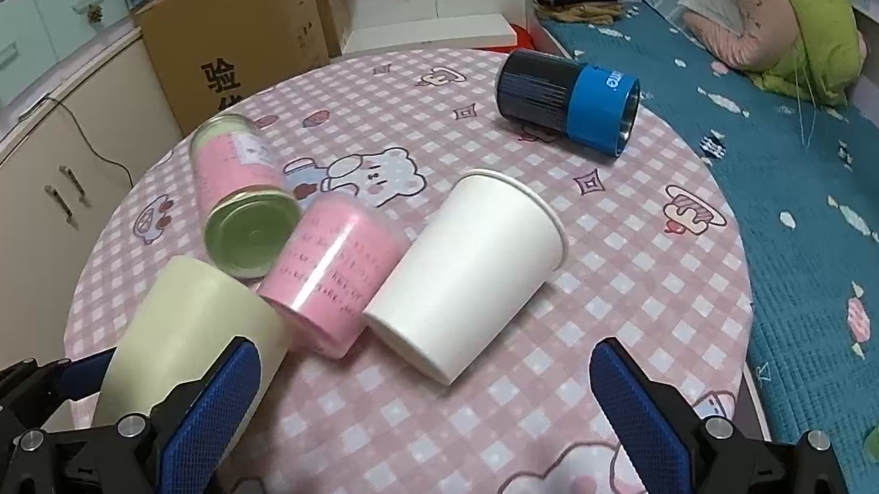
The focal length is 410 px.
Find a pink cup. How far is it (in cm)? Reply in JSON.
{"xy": [346, 248], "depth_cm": 20.1}
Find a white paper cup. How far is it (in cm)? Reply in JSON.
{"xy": [494, 242], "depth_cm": 18.1}
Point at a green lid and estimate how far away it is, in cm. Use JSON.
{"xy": [249, 227], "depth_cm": 23.7}
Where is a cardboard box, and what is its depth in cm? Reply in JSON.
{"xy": [335, 1], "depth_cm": 133.1}
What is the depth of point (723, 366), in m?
0.171
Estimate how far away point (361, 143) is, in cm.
36.2
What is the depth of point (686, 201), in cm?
26.1
